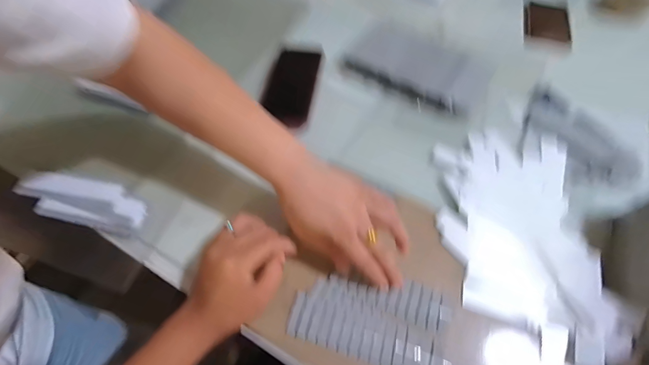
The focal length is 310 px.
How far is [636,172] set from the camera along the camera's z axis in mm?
415

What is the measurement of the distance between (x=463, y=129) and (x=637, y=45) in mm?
707

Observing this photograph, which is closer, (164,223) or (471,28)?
(164,223)

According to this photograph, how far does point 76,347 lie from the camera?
1.416ft

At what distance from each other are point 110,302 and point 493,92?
3.555ft

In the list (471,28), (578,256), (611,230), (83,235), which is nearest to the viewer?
(578,256)

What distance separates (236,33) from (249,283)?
35.80 inches

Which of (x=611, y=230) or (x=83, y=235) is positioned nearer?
(x=611, y=230)

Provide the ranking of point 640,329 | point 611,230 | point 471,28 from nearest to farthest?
point 640,329
point 611,230
point 471,28

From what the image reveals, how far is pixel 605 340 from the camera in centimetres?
30.0

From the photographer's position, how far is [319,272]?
34.2 centimetres

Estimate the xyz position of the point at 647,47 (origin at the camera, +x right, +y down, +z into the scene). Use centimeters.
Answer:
(77.5, -32.5, 75.4)

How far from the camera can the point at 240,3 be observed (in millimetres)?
947

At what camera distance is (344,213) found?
301 mm

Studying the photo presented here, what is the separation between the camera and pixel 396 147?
0.459 m

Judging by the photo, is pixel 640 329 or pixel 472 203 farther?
pixel 472 203

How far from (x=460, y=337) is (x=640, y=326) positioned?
6.28 inches

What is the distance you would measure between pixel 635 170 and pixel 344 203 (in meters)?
0.412

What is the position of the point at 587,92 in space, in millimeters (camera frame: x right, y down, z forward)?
(722, -248, 861)

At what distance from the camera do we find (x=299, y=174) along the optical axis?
0.294m

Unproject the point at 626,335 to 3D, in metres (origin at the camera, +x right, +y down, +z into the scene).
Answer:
(0.284, 0.144, 0.296)

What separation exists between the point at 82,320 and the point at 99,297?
50.6 cm

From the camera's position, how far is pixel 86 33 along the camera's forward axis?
0.245m
